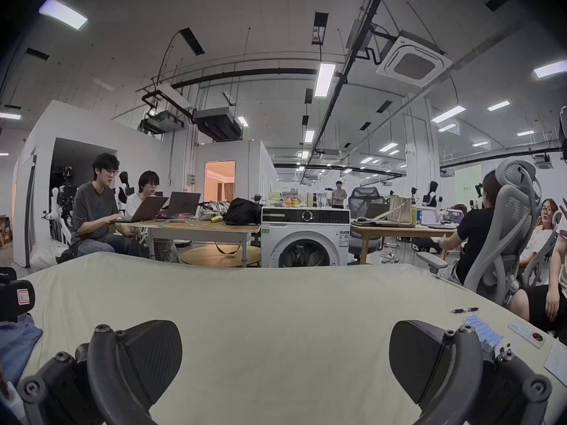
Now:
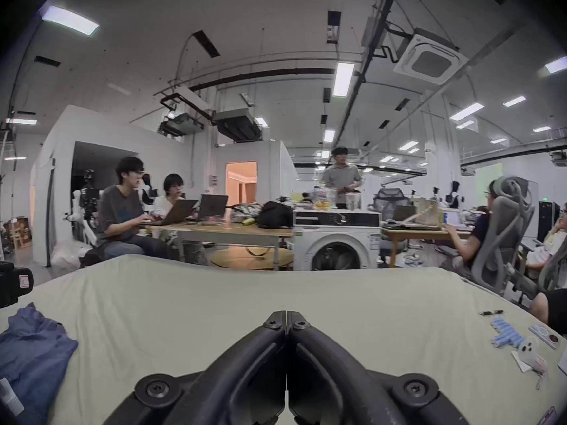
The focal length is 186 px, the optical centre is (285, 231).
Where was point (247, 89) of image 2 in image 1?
[229, 88]
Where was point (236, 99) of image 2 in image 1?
[218, 97]
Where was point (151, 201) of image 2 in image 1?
[126, 199]
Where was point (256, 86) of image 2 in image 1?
[238, 85]
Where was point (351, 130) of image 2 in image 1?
[332, 131]
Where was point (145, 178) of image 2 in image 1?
[123, 176]
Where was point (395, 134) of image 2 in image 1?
[376, 135]
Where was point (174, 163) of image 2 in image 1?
[153, 161]
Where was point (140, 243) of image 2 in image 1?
[112, 241]
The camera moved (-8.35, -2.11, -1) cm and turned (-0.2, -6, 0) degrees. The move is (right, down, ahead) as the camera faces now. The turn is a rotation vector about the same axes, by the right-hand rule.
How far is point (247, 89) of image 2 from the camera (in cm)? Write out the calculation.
Match in image 1: (229, 88)
Lens distortion: too large to triangulate
Estimated depth ≈ 517.5 cm
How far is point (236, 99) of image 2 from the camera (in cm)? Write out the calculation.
Match in image 1: (218, 97)
Lens distortion: too large to triangulate
Estimated depth ≈ 561.8 cm
